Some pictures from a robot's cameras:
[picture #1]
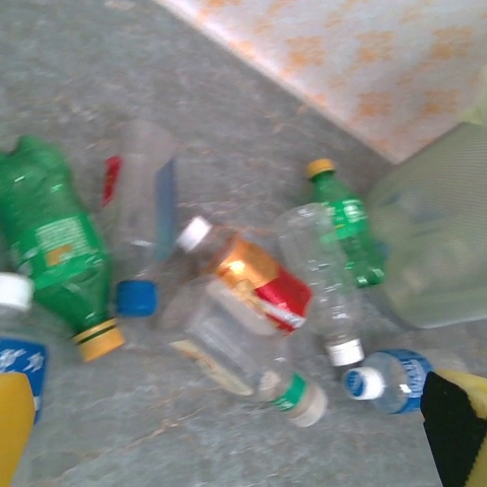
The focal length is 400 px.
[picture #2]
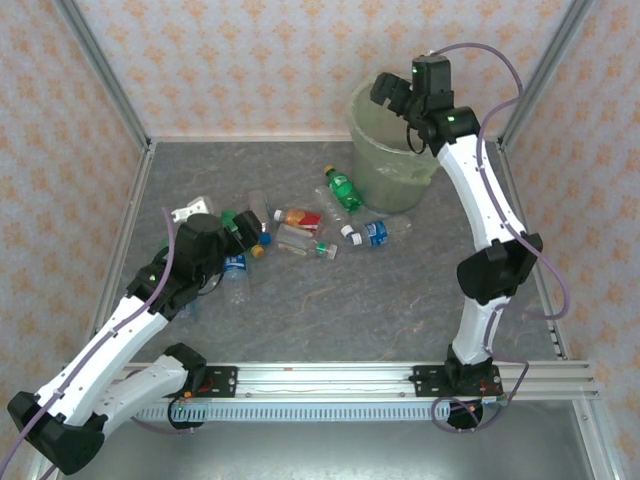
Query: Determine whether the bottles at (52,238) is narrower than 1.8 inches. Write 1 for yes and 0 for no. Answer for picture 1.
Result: 0
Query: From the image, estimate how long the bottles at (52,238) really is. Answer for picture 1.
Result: 6.0 inches.
